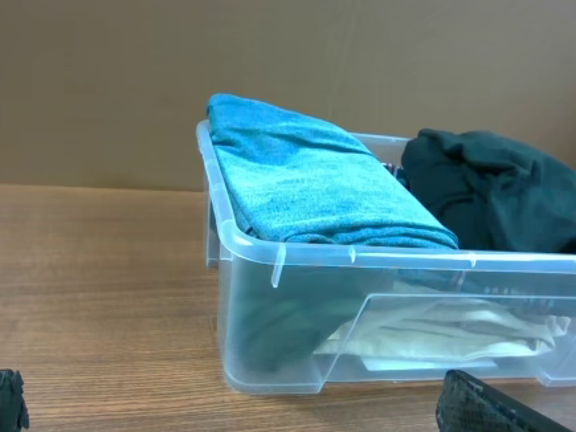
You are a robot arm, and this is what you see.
1. how far left-right is the cream garment located at [432, 333] relative to the hand
Reply in plain English.
The left/right displacement of the cream garment located at [432, 333] relative to the tool tip is 15 centimetres right.
2. Depth estimate for the cream garment located at [432, 333], please. Reply in plain English.
The estimated depth of the cream garment located at [432, 333] from the camera is 32 centimetres.
